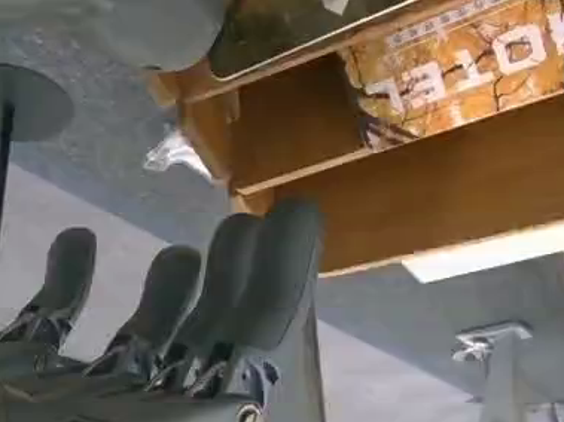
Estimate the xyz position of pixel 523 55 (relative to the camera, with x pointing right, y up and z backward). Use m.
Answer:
(0.048, 0.031, -0.139)

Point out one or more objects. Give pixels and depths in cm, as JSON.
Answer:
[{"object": "card printed HOTEL", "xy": [488, 51], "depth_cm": 14.1}]

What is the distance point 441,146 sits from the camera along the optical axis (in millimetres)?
178

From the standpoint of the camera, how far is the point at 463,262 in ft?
1.730

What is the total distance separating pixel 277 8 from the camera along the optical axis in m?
0.121

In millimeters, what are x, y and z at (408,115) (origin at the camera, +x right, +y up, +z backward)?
(28, 21, -149)

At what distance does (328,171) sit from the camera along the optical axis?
19.3 centimetres

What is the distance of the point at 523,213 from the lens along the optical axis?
0.161 m

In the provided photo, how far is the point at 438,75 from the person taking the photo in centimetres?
14.6

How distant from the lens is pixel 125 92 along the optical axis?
143.7 cm

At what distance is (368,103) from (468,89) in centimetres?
2.1

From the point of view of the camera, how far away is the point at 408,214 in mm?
175
